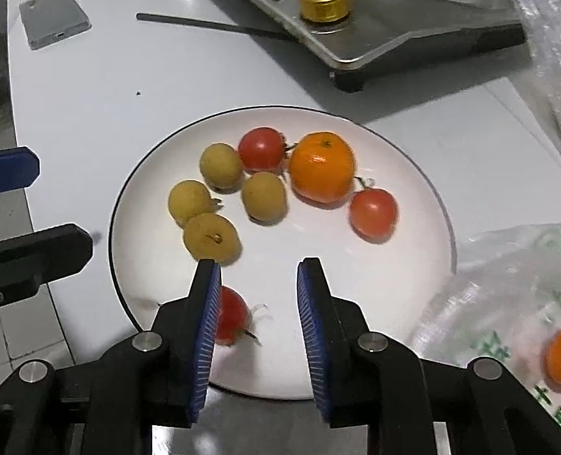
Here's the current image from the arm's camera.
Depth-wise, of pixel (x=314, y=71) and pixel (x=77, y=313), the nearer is pixel (x=77, y=313).
